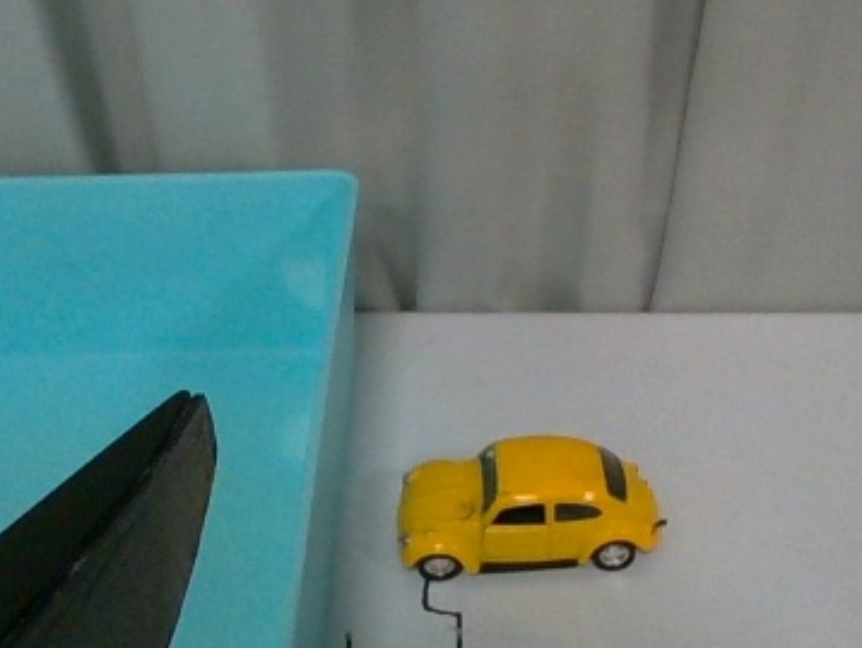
Operator: What distance lies between the yellow beetle toy at (x=533, y=507) and the tips of the gripper? Measure in inches. Return JSON.
Robot: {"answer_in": 11.3}
